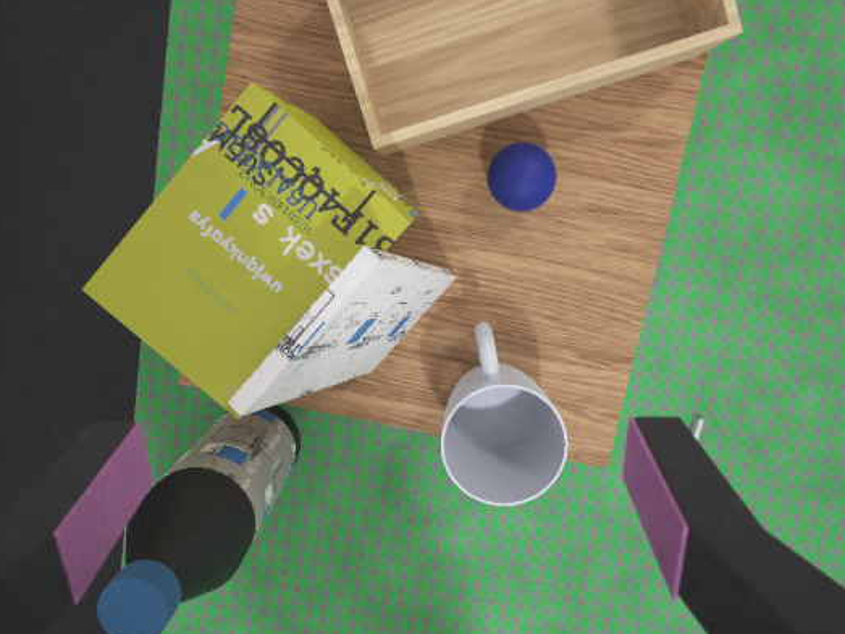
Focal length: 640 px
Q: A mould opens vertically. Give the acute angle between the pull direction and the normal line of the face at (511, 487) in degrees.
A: 87 deg.
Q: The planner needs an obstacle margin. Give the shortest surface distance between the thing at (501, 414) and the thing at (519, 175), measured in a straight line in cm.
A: 7.2 centimeters.
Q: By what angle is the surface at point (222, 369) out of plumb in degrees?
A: 90 deg.
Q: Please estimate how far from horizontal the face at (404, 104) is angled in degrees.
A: 0 deg.
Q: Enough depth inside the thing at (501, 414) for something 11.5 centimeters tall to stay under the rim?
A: No.
